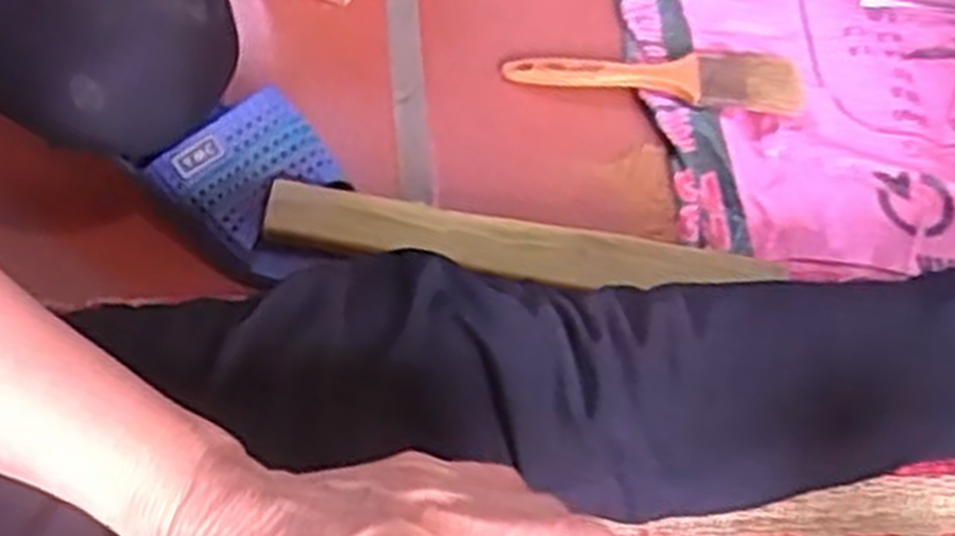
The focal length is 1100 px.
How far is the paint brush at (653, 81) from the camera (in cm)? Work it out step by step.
Edge pixels: (505, 60), (803, 97)
Actual size across the line of sight ≈ 19.1 cm
Apparent size = √((803 - 505)² + (97 - 60)²) = 300 px
Depth = focal length × actual size / apparent size = 1100 × 19.1 / 300 = 70.0 cm
